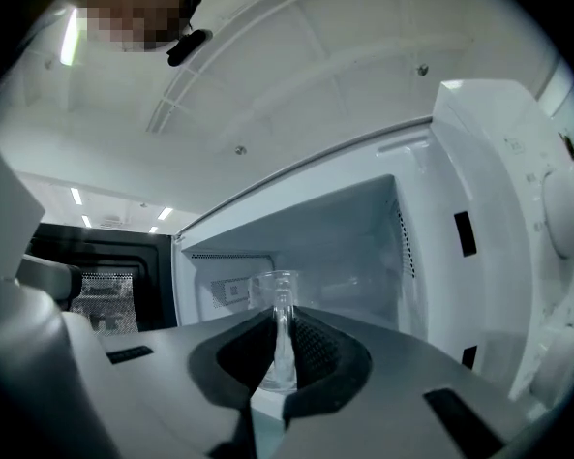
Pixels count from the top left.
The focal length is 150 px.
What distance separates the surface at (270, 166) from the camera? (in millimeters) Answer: 3598 mm
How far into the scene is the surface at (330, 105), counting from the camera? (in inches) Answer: 85.1 in
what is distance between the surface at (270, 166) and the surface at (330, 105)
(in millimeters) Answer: 1994 mm
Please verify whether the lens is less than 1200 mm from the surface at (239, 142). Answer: no
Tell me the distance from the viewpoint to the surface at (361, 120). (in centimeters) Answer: 246.6 cm
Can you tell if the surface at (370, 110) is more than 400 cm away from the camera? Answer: no
